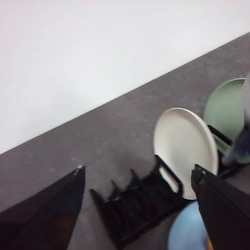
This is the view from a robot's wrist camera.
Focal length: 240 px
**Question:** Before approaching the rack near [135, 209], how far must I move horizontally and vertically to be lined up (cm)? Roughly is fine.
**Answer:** 1 cm to the left, then 30 cm down

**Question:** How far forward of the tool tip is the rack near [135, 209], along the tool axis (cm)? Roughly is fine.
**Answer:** 33 cm

